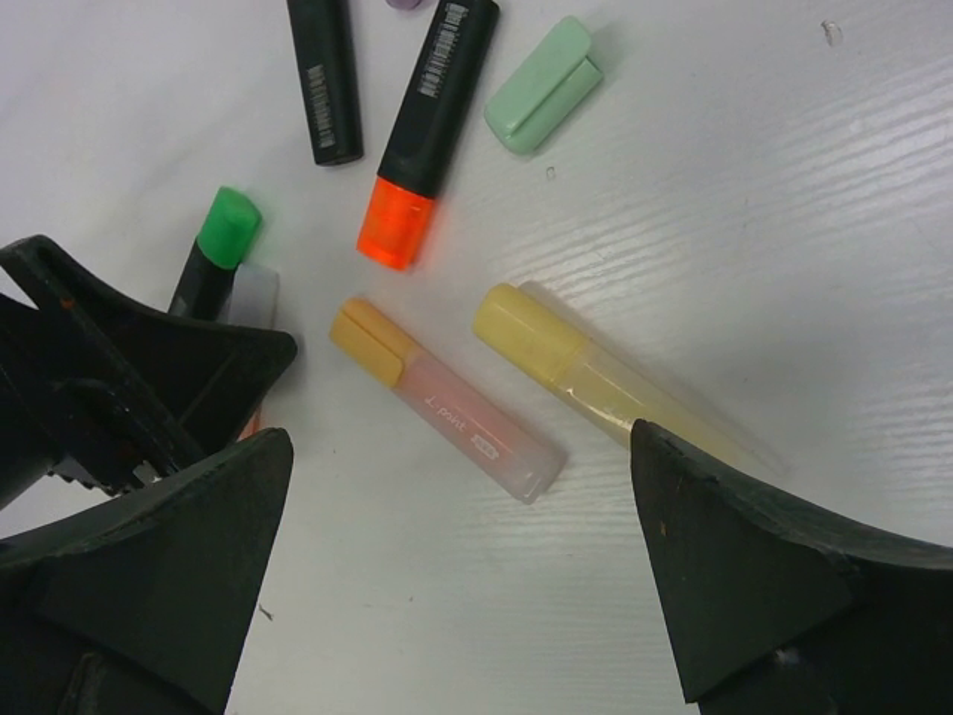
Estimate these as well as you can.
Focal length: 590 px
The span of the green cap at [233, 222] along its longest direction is 0.037 m.
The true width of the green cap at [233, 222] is 0.025 m.
